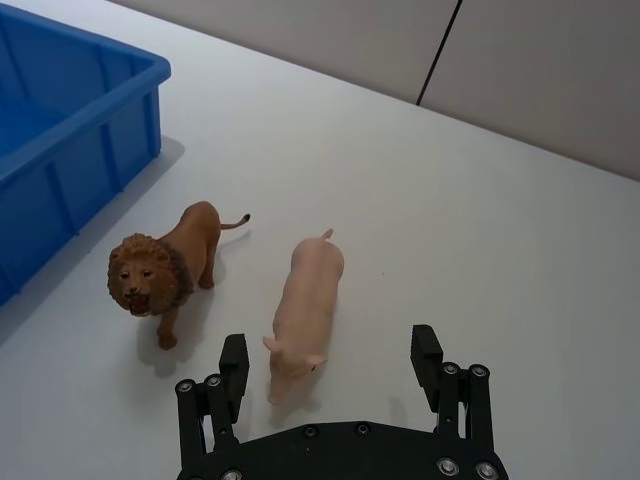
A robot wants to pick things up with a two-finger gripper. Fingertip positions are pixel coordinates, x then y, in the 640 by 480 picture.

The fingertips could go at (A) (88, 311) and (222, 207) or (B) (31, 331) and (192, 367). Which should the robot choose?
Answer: A

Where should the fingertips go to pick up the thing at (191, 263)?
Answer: [[111, 331], [217, 206]]

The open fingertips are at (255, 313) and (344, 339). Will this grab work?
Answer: Yes

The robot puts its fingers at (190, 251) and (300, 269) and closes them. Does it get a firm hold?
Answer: No

